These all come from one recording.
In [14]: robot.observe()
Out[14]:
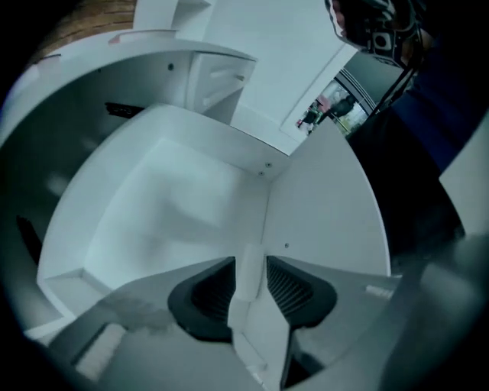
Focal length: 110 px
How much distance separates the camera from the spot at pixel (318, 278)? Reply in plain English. The depth at the spot at pixel (318, 278) is 6 centimeters.
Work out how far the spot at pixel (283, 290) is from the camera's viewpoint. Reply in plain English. The depth of the spot at pixel (283, 290) is 8 centimeters.
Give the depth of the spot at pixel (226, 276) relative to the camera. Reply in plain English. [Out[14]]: The camera sees the spot at pixel (226, 276) at a depth of 9 centimeters.
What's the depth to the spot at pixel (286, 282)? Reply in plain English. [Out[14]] From the look of it, the spot at pixel (286, 282) is 8 centimeters from the camera.
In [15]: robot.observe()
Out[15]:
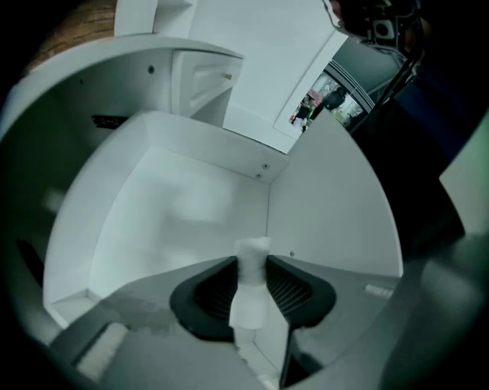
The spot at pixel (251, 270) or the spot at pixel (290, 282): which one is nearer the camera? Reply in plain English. In this photo, of the spot at pixel (251, 270) and the spot at pixel (290, 282), the one closer to the camera is the spot at pixel (290, 282).
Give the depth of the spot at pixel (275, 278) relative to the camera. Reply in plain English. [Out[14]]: Looking through the camera, the spot at pixel (275, 278) is about 9 centimeters away.
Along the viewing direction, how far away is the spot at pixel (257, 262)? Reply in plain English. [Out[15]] The depth at the spot at pixel (257, 262) is 10 centimeters.
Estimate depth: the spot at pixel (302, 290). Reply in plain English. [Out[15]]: The spot at pixel (302, 290) appears at a camera distance of 6 centimeters.
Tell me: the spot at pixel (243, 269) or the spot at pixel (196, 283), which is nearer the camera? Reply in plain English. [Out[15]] Of the spot at pixel (243, 269) and the spot at pixel (196, 283), the lower depth value goes to the spot at pixel (196, 283).
